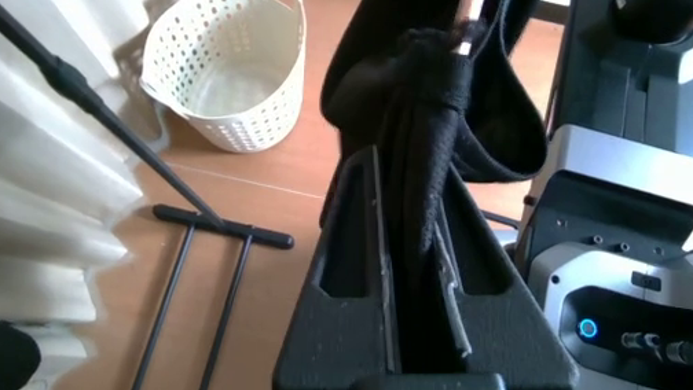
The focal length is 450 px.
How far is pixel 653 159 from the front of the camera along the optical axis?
41.5 cm

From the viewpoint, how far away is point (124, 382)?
1.149 m

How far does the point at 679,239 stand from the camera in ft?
1.383

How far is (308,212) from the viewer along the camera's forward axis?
4.249 feet

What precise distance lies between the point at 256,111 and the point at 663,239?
0.865m

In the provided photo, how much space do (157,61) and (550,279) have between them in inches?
41.63

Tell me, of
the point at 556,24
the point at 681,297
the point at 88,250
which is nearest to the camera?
the point at 681,297

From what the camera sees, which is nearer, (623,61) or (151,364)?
(623,61)

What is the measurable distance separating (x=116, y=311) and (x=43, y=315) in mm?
220

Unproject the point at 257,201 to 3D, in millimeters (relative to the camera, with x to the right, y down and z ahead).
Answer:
(-255, 17, 1306)

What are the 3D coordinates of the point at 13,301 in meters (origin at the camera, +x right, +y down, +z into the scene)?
(-0.663, 0.212, 0.913)

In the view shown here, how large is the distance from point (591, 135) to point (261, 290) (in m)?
0.976

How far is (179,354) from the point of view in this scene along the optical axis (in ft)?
3.831

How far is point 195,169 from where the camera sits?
1339 millimetres

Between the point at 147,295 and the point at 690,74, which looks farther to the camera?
the point at 147,295

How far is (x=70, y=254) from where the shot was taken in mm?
1074

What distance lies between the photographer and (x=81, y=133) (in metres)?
1.012

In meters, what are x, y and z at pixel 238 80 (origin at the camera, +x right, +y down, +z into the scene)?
(-0.340, -0.364, 1.413)

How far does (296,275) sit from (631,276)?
93.6cm

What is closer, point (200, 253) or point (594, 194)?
point (594, 194)

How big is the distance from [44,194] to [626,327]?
1.035 m

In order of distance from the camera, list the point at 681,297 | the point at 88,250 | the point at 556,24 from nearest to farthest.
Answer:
1. the point at 681,297
2. the point at 88,250
3. the point at 556,24

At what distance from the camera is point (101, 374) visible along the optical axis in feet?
3.789
